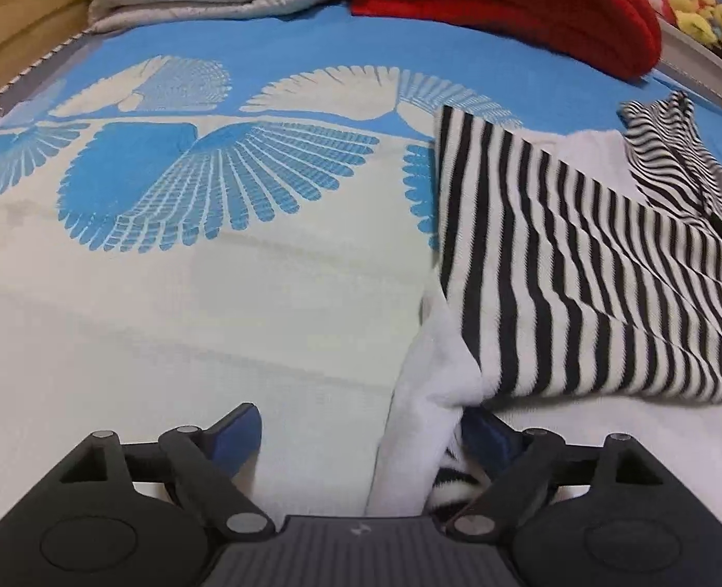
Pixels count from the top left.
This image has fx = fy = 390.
the spot at pixel 430,359 depth (from camera): 16.3cm
camera distance difference the spot at pixel 428,52 vs the spot at pixel 234,244: 21.1cm
the spot at pixel 234,244 / the spot at pixel 225,294 distance: 3.5cm
farther object (the spot at pixel 472,196 | the spot at pixel 652,365): the spot at pixel 472,196
the spot at pixel 225,294 camera distance: 19.6cm
